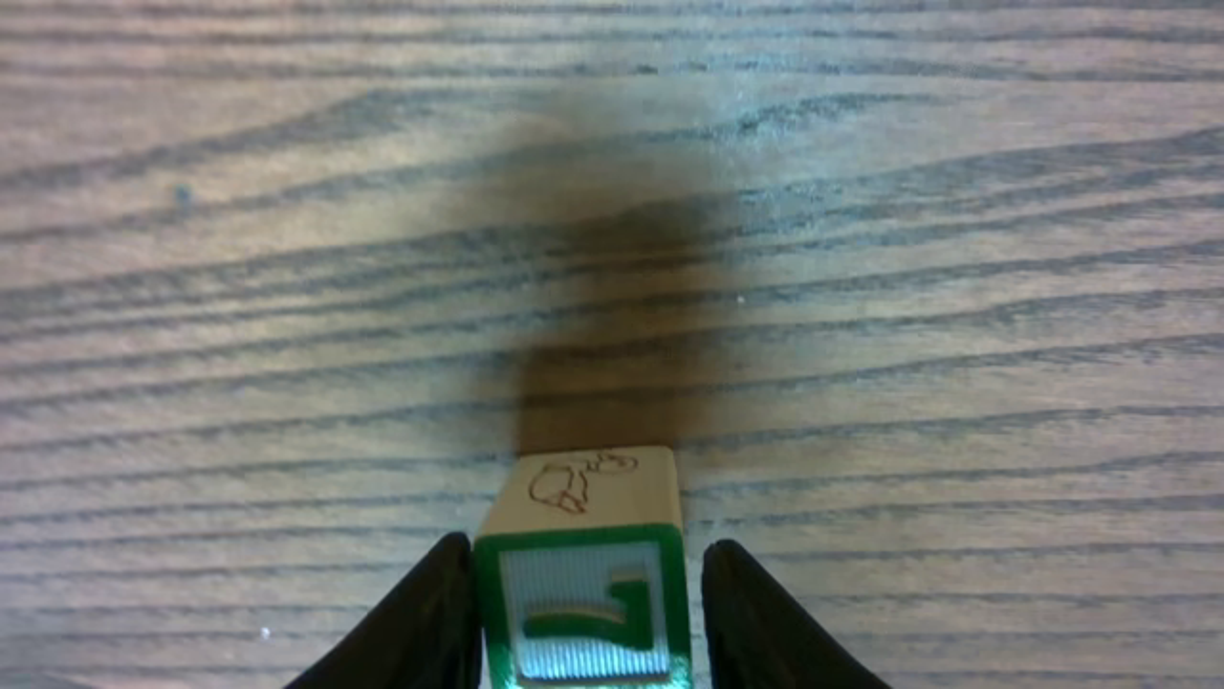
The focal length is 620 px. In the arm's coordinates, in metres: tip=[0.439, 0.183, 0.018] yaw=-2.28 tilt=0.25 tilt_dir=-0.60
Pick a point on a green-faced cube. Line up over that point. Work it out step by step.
Green-faced cube: at (580, 546)
Where the gripper would land: (605, 569)
Error right in the picture ≈ -0.003 m
Error up in the picture ≈ 0.009 m
Picture right, in the arm's axes = (cos(yaw), sin(yaw)) = (cos(-2.28), sin(-2.28)) = (-0.651, -0.759)
Picture up, in the arm's axes = (-sin(yaw), cos(yaw)) = (0.759, -0.651)
Move = error right × picture right + error up × picture up = -0.003 × (-0.651, -0.759) + 0.009 × (0.759, -0.651) = (0.009, -0.004) m
Target = tip + move = (0.439, 0.183) + (0.009, -0.004) = (0.448, 0.179) m
Length of the move = √(0.009² + (-0.004)²) = 0.010 m
Already lined up (within 0.02 m)? 0.010 < 0.02, so yes
